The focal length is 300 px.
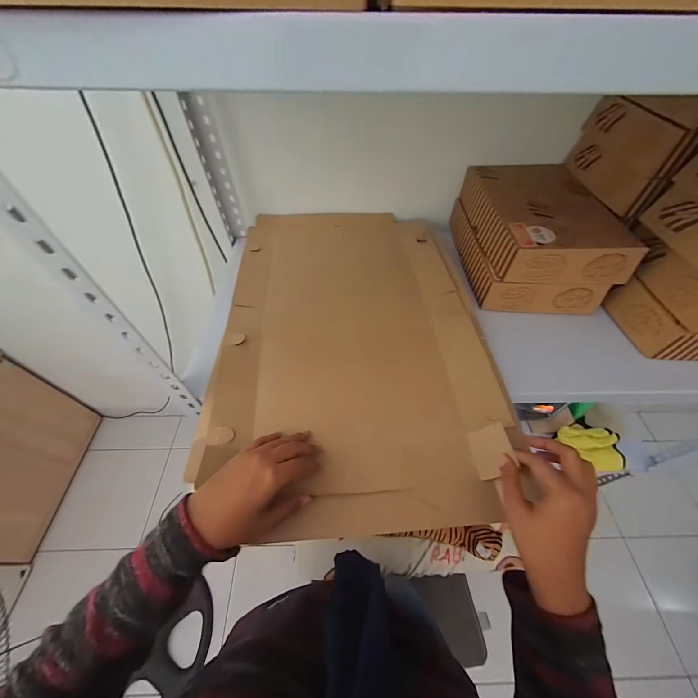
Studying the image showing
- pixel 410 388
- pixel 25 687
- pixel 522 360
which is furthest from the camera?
pixel 522 360

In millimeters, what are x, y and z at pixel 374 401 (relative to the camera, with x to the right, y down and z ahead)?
(38, 77, 432)

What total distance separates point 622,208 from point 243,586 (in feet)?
5.051

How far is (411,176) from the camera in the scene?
64.4 centimetres

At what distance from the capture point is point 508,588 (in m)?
0.288

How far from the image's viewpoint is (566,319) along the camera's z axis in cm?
49.0

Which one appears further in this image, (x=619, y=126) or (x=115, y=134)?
(x=115, y=134)

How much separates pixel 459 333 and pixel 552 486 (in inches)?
8.99

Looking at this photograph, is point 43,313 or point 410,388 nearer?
point 410,388

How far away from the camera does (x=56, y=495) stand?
4.205ft

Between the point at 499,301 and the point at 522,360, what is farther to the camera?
the point at 522,360

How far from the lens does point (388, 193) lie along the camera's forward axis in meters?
0.661

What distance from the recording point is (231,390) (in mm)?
397

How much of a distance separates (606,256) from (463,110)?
389mm

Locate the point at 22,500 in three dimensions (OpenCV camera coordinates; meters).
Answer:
(-1.282, 0.596, 1.160)

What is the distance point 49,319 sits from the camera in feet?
3.824

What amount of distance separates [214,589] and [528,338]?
1327 millimetres

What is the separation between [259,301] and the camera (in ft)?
1.657

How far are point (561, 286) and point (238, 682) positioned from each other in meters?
0.579

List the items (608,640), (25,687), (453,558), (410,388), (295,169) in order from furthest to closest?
(608,640) → (453,558) → (295,169) → (410,388) → (25,687)

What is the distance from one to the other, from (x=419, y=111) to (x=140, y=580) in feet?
2.609

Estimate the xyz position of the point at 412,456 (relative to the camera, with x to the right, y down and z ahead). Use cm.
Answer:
(8.7, 14.7, 40.4)

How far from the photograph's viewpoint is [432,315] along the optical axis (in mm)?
478
